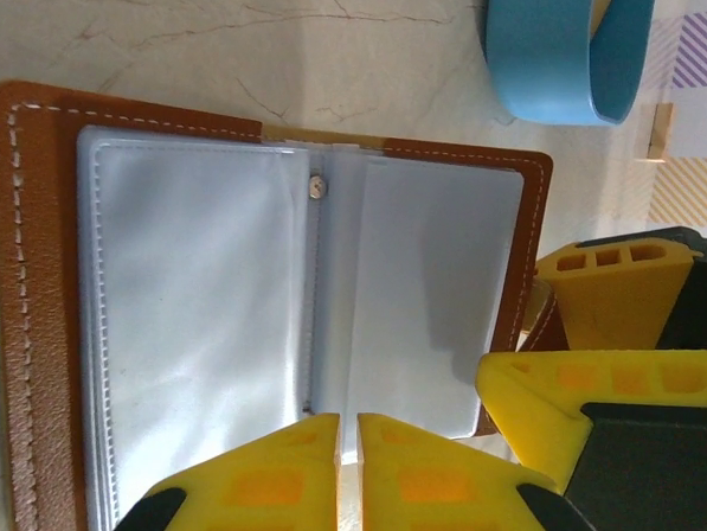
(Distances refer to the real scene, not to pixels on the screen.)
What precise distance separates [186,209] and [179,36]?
0.04 m

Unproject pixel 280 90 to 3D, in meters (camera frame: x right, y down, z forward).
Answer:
(-0.020, -0.046, 0.122)

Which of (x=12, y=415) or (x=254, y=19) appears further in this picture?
(x=254, y=19)

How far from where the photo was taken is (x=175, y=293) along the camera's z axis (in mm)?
96

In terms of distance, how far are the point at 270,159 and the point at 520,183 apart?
78 millimetres

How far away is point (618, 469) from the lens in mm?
111

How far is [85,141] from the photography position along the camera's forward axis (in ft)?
0.25

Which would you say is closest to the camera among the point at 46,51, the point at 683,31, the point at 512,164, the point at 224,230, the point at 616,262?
the point at 46,51

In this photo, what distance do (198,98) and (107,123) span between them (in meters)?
0.03

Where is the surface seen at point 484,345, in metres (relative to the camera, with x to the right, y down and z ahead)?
(0.044, 0.027, 0.158)

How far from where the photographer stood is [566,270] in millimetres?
165

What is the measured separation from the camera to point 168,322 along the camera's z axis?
9.6cm

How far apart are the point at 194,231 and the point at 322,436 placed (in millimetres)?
49

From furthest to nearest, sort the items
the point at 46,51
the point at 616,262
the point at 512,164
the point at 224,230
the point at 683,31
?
the point at 683,31
the point at 616,262
the point at 512,164
the point at 224,230
the point at 46,51

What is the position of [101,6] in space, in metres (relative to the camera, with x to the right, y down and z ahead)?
(-0.048, -0.050, 0.087)

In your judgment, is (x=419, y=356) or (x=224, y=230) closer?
(x=224, y=230)

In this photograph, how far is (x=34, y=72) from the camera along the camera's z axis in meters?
0.08

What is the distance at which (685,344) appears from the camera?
159 millimetres

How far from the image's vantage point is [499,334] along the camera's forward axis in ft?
0.54

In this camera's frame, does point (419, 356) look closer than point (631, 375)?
No

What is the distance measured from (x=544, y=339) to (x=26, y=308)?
0.16 m

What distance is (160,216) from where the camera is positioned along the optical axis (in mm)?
89

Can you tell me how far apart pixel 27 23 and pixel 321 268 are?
83 millimetres
